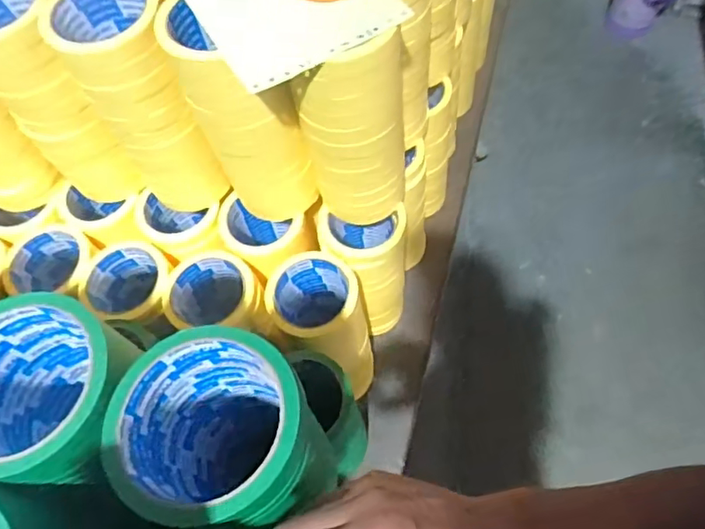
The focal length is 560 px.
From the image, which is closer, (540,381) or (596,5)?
(540,381)

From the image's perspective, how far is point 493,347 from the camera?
1514mm

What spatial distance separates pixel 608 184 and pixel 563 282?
0.317m

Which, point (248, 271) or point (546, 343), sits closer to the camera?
point (248, 271)

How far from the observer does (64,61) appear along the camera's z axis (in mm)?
481

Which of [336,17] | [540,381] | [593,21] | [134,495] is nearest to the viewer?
[134,495]

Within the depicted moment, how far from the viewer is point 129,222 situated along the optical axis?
2.141 feet

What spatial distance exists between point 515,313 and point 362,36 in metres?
1.351

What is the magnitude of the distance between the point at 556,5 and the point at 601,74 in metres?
0.316

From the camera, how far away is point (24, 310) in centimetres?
31.3

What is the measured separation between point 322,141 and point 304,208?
12.3 cm

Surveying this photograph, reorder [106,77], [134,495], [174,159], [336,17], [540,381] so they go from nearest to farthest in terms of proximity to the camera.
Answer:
[134,495] < [336,17] < [106,77] < [174,159] < [540,381]

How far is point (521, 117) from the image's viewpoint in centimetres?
175.4

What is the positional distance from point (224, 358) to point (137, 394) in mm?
50

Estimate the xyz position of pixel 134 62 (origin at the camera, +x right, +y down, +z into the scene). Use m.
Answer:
(-0.179, -0.166, 0.468)

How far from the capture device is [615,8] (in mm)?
1765

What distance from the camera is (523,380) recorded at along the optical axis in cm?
152.0

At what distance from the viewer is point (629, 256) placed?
5.039 ft

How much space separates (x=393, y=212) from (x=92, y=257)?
33.7 centimetres

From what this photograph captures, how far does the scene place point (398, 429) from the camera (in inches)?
28.95

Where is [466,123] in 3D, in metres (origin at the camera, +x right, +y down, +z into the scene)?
(0.189, -0.233, 0.919)

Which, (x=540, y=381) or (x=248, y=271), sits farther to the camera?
(x=540, y=381)

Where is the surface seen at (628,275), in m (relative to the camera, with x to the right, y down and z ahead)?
(0.769, 0.032, 1.536)
